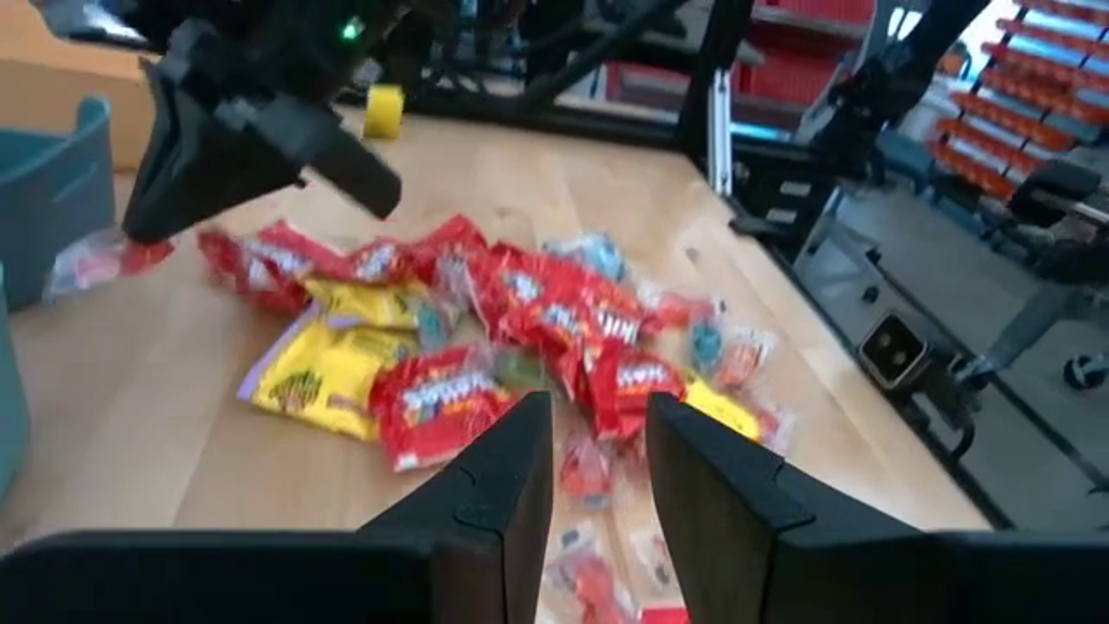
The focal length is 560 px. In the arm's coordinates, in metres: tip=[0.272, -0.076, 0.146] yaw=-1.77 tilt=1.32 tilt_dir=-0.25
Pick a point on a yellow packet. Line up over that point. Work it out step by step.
Yellow packet: pixel (309, 382)
Where the gripper would land: below the picture
Error right in the picture ≈ -0.116 m
Error up in the picture ≈ 0.140 m
Picture right, in the arm's axes = (cos(yaw), sin(yaw)) = (cos(-1.77), sin(-1.77)) = (-0.198, -0.980)
Picture up, in the arm's axes = (-sin(yaw), cos(yaw)) = (0.980, -0.198)
Move = error right · picture right + error up · picture up = -0.116 · (-0.198, -0.980) + 0.140 · (0.980, -0.198) = (0.160, 0.086) m
Target = tip + move = (0.272, -0.076) + (0.160, 0.086) = (0.432, 0.010) m
Distance to move = √(0.160² + 0.086²) = 0.182 m
Lined up before the move (within 0.02 m)? 0.182 ≥ 0.02, so no
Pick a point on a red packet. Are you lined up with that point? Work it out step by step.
Red packet: pixel (441, 401)
Where the gripper would land: below the picture
Error right in the picture ≈ -0.048 m
Error up in the picture ≈ 0.142 m
Picture right, in the arm's axes = (cos(yaw), sin(yaw)) = (cos(-1.77), sin(-1.77)) = (-0.198, -0.980)
Picture up, in the arm's axes = (-sin(yaw), cos(yaw)) = (0.980, -0.198)
Move = error right · picture right + error up · picture up = -0.048 · (-0.198, -0.980) + 0.142 · (0.980, -0.198) = (0.149, 0.019) m
Target = tip + move = (0.272, -0.076) + (0.149, 0.019) = (0.421, -0.057) m
Distance to move = √(0.149² + 0.019²) = 0.150 m
Lined up (within 0.02 m)? 0.150 ≥ 0.02, so no
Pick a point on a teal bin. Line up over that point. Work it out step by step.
Teal bin: pixel (56, 165)
Where the gripper would land: below the picture
Error right in the picture ≈ -0.266 m
Error up in the picture ≈ 0.205 m
Picture right, in the arm's axes = (cos(yaw), sin(yaw)) = (cos(-1.77), sin(-1.77)) = (-0.198, -0.980)
Picture up, in the arm's axes = (-sin(yaw), cos(yaw)) = (0.980, -0.198)
Move = error right · picture right + error up · picture up = -0.266 · (-0.198, -0.980) + 0.205 · (0.980, -0.198) = (0.254, 0.220) m
Target = tip + move = (0.272, -0.076) + (0.254, 0.220) = (0.526, 0.144) m
Distance to move = √(0.254² + 0.220²) = 0.336 m
Lined up before the move (within 0.02 m)? 0.336 ≥ 0.02, so no
